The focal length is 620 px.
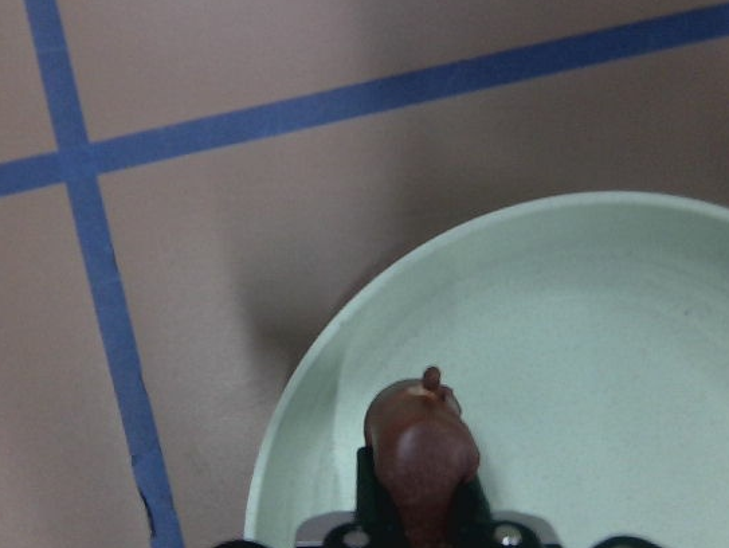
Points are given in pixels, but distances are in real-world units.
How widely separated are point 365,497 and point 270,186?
0.099 m

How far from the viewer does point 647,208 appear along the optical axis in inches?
6.50

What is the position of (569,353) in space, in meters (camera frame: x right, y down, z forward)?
(0.062, 0.024, 0.189)

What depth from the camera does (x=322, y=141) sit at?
18.9 cm

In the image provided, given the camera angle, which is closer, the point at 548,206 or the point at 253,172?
the point at 548,206

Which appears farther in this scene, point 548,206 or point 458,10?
point 458,10

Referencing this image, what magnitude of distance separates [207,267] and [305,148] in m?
0.048

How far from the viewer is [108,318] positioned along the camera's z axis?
0.636ft

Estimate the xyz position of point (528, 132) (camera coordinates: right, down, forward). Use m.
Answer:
(0.050, -0.043, 0.189)

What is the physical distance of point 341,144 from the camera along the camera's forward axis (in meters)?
0.189

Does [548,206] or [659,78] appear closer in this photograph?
[548,206]

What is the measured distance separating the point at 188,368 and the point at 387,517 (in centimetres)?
9.2

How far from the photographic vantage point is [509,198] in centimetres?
19.0

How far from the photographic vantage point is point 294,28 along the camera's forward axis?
0.614ft

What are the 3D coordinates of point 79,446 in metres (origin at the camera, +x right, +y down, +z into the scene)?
(-0.090, 0.054, 0.197)

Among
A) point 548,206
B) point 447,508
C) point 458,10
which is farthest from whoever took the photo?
point 458,10

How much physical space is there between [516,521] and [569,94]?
12.7 cm

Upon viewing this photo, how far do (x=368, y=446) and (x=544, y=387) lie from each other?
64 millimetres

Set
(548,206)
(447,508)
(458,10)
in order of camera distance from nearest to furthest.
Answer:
(447,508), (548,206), (458,10)

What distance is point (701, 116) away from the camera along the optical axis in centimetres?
18.8

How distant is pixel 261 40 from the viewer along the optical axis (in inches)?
7.38

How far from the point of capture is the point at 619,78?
18.7 cm

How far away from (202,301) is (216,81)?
0.068 meters
